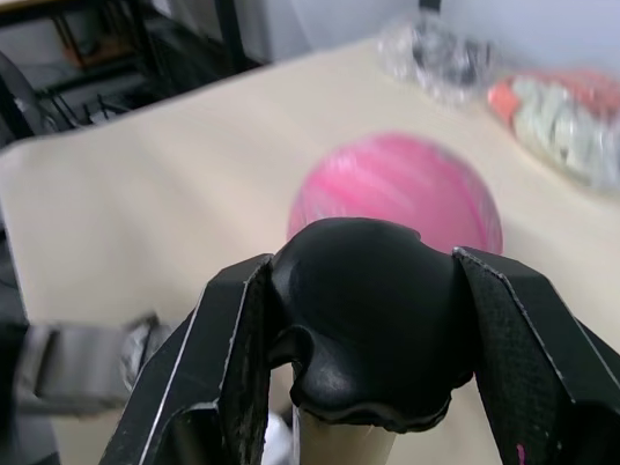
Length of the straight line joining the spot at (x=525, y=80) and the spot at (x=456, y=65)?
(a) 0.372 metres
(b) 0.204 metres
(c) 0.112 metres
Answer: c
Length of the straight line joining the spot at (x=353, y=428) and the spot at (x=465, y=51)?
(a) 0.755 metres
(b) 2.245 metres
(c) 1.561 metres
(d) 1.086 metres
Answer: a
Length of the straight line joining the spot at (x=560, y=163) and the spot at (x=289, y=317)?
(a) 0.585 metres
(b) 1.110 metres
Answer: a
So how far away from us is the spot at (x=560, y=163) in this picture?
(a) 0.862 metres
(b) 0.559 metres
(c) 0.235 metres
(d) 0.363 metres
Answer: b
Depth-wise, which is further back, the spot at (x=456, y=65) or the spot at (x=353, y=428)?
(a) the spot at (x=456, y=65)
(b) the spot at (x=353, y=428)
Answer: a
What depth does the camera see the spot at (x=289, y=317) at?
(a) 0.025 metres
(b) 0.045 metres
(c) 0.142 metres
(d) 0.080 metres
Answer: d
